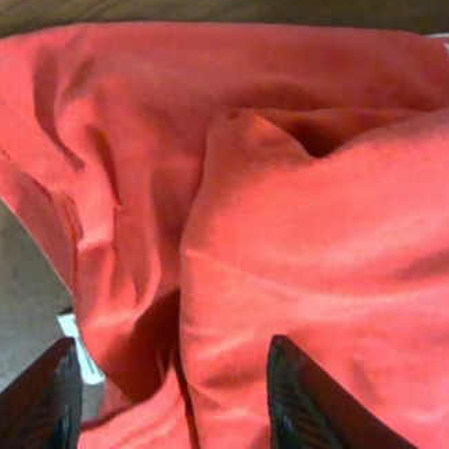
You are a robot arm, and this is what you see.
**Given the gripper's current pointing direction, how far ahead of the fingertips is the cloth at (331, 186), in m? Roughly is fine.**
0.03

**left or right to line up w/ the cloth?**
right

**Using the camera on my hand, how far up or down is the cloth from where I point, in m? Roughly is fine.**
0.03 up

